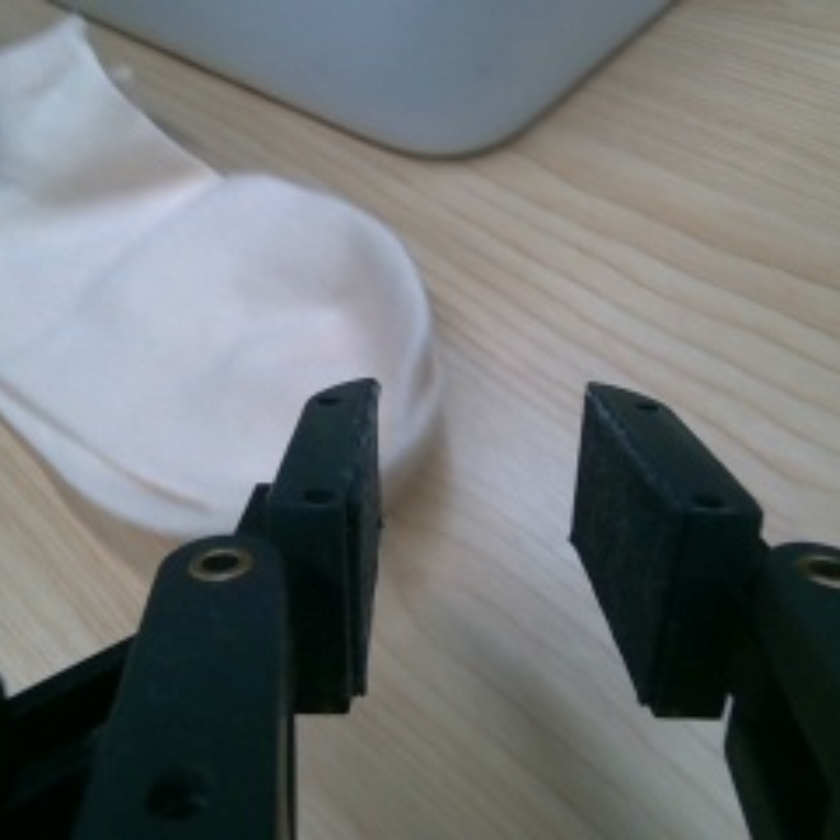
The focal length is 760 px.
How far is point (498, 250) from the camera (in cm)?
18.9
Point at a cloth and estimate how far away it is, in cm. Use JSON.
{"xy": [145, 295], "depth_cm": 18.4}
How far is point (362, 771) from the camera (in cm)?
12.3
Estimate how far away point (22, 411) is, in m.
0.173
